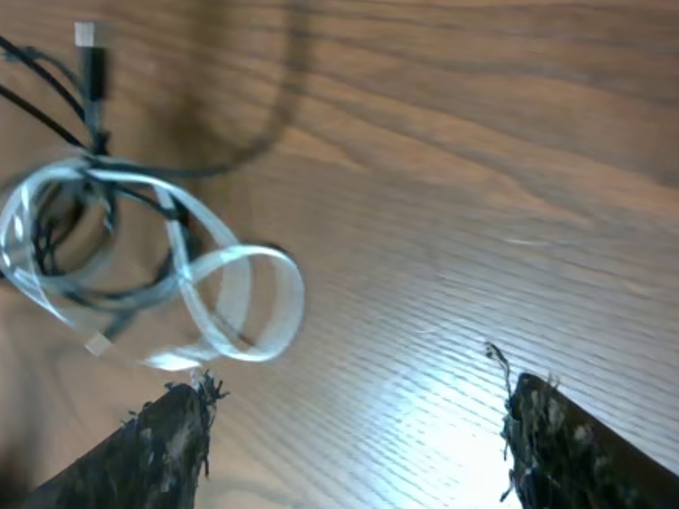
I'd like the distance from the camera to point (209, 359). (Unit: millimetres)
314 millimetres
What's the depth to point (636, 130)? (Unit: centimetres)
17.7 centimetres
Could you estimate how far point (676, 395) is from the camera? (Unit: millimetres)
173 millimetres
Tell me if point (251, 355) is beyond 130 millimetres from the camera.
yep
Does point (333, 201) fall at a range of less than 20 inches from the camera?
yep
